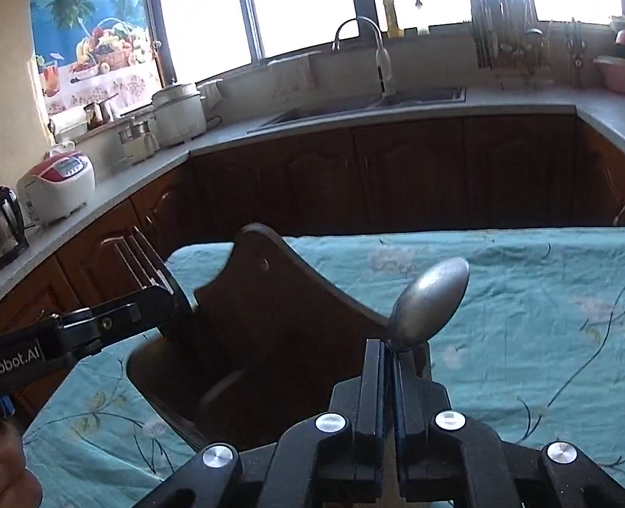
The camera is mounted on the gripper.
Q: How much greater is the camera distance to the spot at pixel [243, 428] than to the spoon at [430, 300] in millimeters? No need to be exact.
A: 33 millimeters
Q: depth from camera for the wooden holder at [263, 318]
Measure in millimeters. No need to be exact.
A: 169 millimeters
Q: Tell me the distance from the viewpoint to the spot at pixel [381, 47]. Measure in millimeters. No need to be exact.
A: 1306 millimeters
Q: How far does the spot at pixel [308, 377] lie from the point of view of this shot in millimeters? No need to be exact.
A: 158 millimeters
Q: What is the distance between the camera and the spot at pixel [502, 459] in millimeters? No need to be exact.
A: 59 millimeters
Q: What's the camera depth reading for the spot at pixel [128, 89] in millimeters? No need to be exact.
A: 1810 millimeters
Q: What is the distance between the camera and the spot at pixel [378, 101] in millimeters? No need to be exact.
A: 1336 millimeters
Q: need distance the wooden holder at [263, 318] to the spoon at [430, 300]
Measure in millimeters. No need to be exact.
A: 87 millimeters
